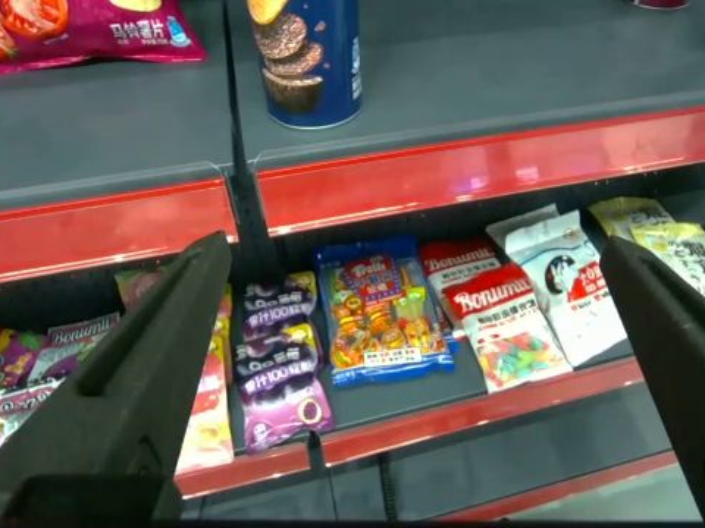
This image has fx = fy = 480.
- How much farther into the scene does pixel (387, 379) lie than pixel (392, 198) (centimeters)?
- About 32 cm further away.
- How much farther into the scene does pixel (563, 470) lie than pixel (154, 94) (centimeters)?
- About 57 cm further away.
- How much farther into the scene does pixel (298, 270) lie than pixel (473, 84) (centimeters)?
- About 43 cm further away.
